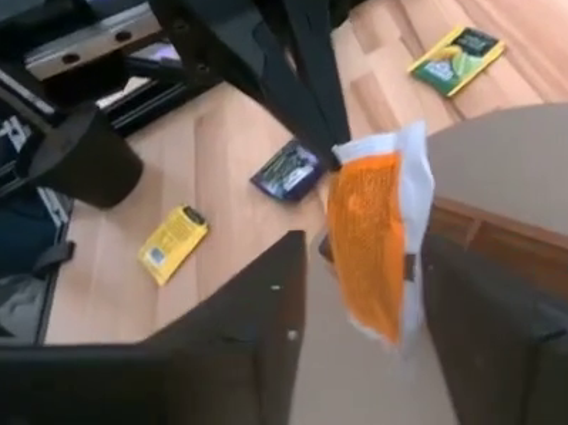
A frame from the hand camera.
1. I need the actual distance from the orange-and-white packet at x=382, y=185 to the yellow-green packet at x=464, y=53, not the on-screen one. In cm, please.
37.1 centimeters
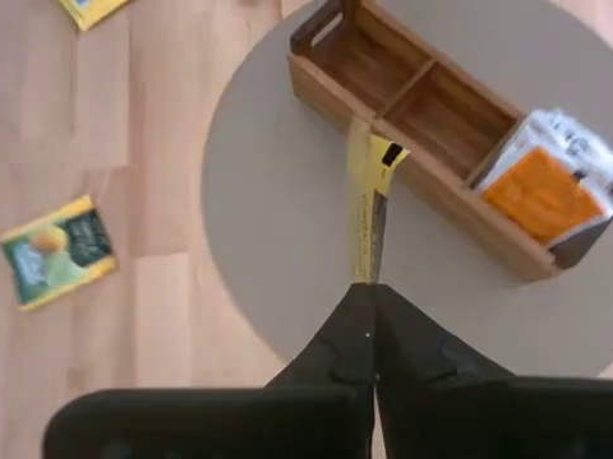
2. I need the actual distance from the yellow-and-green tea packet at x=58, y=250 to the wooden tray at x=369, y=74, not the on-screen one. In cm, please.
28.6 centimeters
